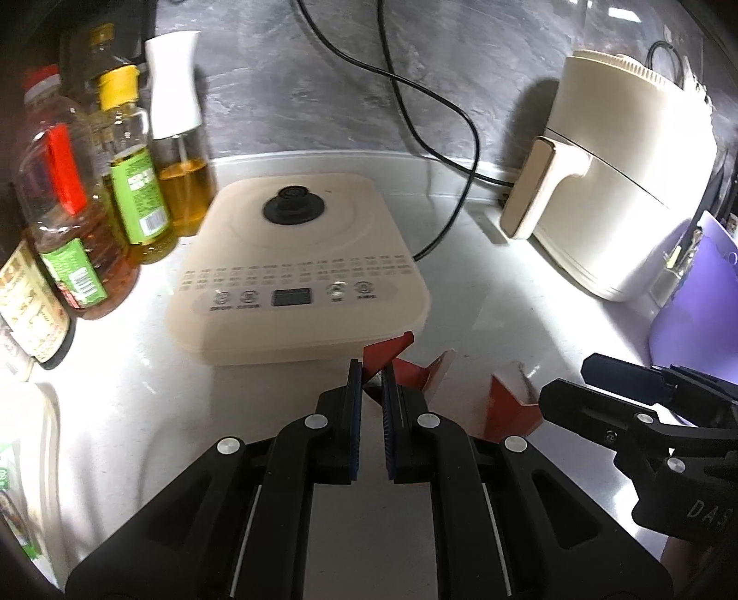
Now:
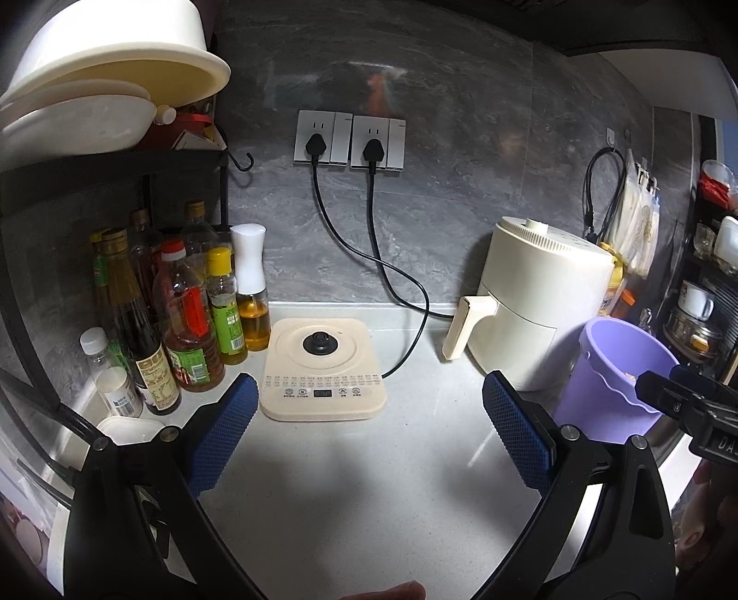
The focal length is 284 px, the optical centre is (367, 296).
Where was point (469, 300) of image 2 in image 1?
[554, 144]
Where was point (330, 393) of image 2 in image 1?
[308, 296]
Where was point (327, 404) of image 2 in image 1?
[303, 321]
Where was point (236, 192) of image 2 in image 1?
[168, 10]
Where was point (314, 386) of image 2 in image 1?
[275, 282]
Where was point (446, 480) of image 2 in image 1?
hidden
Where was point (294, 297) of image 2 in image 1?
[253, 145]
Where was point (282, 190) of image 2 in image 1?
out of view
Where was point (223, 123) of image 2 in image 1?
out of view
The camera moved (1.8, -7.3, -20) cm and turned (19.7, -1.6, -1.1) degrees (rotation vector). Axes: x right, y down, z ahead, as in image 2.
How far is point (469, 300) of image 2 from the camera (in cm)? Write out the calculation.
Same point in image 1: (554, 144)
Lens distortion: too large to triangulate
Depth ≈ 41.9 cm
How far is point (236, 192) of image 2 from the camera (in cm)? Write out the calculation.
Same point in image 1: (168, 10)
Lens distortion: too large to triangulate
Depth ≈ 41.3 cm
